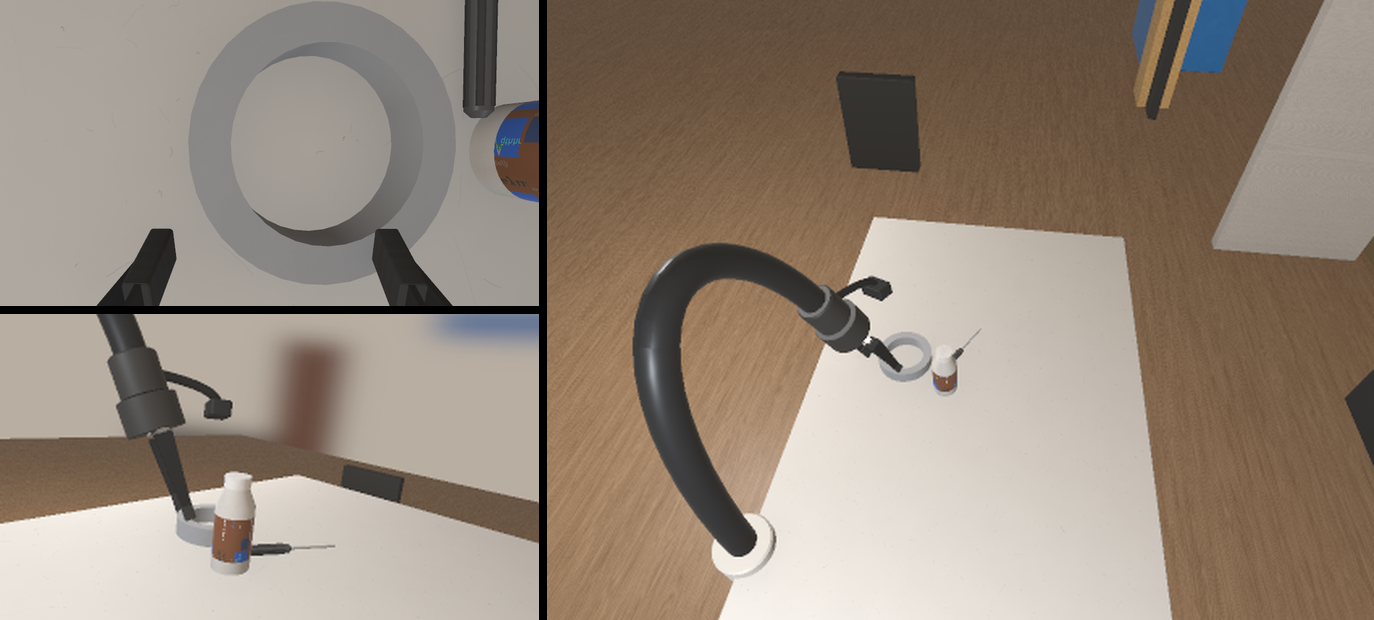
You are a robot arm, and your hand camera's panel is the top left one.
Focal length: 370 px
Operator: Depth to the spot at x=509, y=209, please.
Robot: 184 mm.
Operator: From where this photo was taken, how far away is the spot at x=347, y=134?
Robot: 165 mm.
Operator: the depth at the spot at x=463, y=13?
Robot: 174 mm.
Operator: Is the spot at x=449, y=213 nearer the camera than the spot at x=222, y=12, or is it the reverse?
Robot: The spot at x=222, y=12.
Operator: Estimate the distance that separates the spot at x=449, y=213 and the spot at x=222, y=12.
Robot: 139 mm.
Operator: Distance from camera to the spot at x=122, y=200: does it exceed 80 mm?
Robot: Yes.
